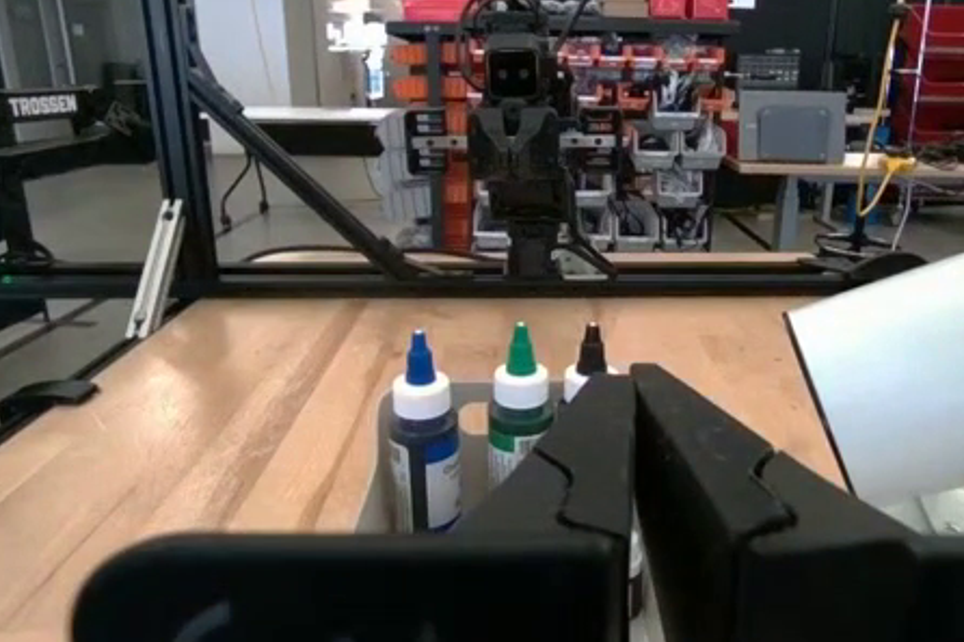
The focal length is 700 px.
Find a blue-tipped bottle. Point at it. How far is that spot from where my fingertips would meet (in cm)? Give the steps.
Where the fingertips would meet: pixel (629, 388), depth: about 10.9 cm
Blue-tipped bottle: pixel (424, 439), depth: about 30.8 cm
Forward = object depth - fingertip depth = 30.8 - 10.9 = 19.9 cm
Right of the fingertips: about -7.0 cm
Down from the fingertips: about 5.6 cm
Distance = sqrt(forward^2 + right^2 + down^2) = sqrt(19.9^2 + (-7.0)^2 + 5.6^2) = 21.8 cm
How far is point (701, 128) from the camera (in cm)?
227.3
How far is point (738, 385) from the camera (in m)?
0.57
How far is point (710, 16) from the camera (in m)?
2.25
